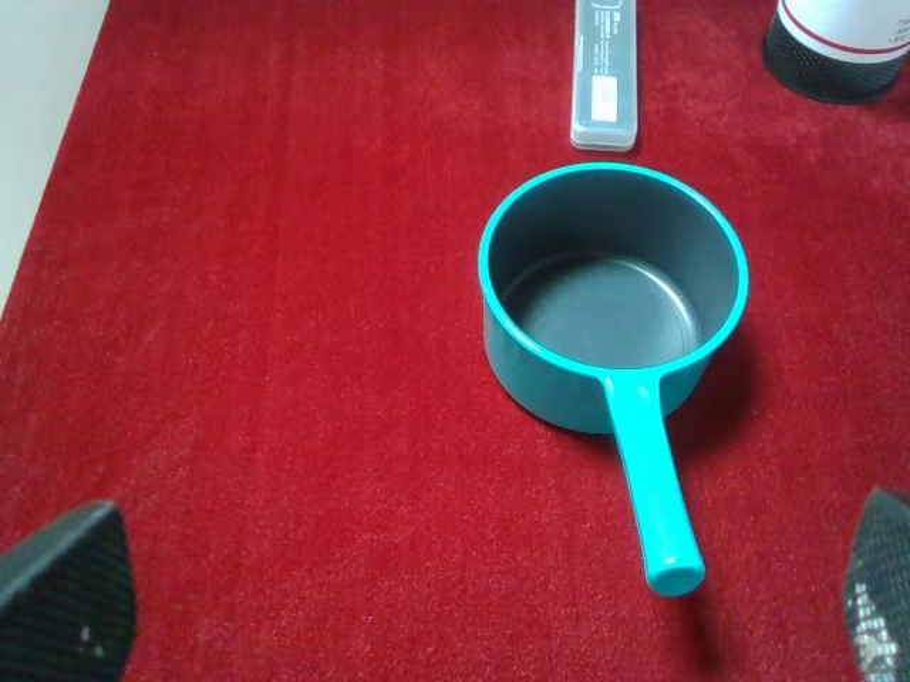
The teal saucepan lies roughly thirty-two centimetres from the fingertips.
